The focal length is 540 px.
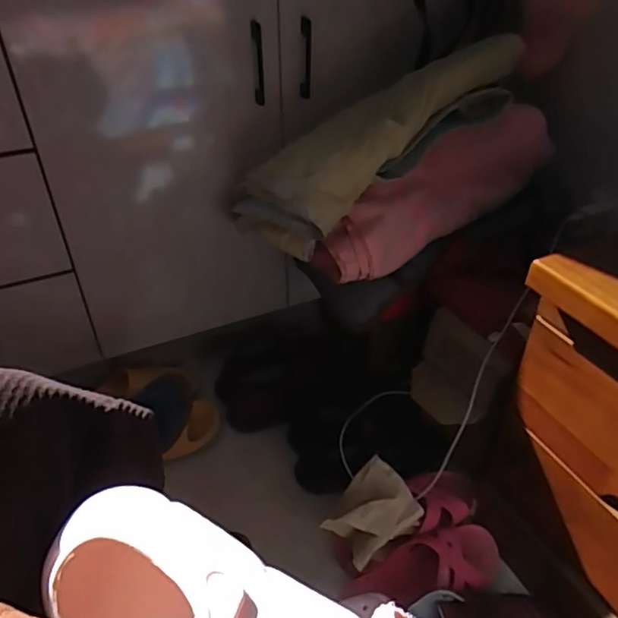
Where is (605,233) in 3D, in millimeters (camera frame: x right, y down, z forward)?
(504, -128, 913)

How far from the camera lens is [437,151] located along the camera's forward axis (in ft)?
2.668

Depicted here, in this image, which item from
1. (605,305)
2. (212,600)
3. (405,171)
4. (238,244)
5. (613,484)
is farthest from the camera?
(238,244)

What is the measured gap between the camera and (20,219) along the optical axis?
33.02 inches

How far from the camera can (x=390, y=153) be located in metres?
0.736

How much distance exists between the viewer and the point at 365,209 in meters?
0.806

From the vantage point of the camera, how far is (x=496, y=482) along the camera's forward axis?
85.4 centimetres

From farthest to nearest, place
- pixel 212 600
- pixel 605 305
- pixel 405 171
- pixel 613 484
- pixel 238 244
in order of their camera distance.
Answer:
pixel 238 244, pixel 405 171, pixel 613 484, pixel 605 305, pixel 212 600

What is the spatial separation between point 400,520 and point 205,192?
2.059ft

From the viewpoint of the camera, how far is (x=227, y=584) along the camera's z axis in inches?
10.25

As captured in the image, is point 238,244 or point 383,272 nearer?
point 383,272

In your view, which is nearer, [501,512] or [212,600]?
[212,600]

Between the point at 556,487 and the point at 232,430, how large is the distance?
22.31 inches

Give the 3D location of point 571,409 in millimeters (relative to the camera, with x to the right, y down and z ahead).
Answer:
(295, 113, 605)

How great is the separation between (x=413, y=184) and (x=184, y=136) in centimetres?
121.2

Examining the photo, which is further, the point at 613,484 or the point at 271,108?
the point at 271,108

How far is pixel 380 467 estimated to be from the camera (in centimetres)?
80.8

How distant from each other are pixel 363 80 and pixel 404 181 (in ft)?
0.610

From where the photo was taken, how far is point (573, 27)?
0.844 metres

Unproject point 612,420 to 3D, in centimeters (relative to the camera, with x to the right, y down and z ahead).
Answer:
(31.4, 11.5, 55.6)

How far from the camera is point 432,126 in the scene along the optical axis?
31.58 inches

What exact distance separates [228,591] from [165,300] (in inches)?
31.46

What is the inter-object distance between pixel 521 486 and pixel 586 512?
0.717ft
